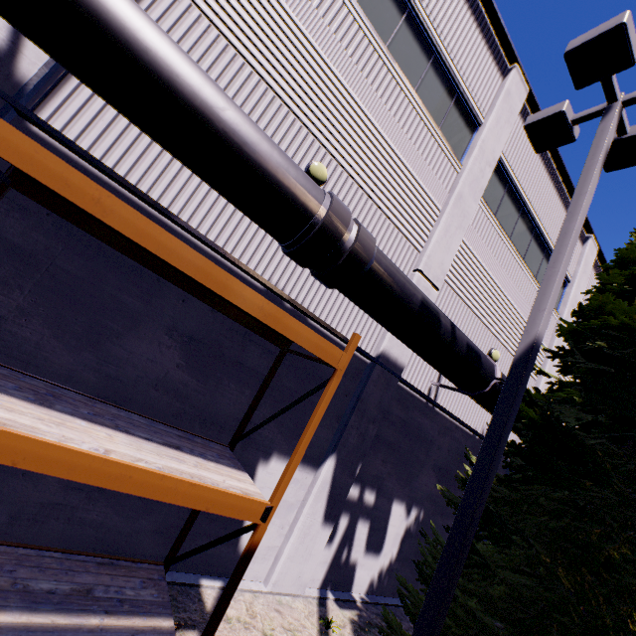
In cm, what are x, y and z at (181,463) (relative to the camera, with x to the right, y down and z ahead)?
(-169, 180, 394)

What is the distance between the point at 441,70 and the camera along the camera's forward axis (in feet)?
27.0

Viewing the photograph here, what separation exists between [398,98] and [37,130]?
6903 mm

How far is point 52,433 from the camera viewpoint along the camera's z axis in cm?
306

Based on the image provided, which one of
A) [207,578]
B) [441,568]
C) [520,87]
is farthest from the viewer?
[520,87]

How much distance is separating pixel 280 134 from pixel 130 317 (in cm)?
413

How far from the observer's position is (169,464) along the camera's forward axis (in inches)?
147

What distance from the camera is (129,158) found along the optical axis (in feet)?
15.2

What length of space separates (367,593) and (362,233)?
8781mm

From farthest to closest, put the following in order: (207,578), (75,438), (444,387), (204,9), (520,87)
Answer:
1. (520,87)
2. (444,387)
3. (207,578)
4. (204,9)
5. (75,438)

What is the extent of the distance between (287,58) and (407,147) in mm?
3315

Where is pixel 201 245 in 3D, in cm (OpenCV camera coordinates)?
(-193, -119, 525)

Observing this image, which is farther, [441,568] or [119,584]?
[119,584]

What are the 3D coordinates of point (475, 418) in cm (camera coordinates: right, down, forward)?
(497, 318, 1003)

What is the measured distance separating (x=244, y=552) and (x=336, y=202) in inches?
192

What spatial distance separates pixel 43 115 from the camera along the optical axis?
4102 millimetres

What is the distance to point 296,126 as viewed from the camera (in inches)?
237

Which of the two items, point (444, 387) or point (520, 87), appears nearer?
point (444, 387)

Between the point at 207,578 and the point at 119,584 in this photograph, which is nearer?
the point at 119,584

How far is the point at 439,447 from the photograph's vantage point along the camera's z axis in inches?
360

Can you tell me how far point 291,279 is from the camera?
620 centimetres

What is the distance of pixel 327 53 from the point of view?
625cm

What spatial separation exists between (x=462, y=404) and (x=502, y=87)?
30.9ft
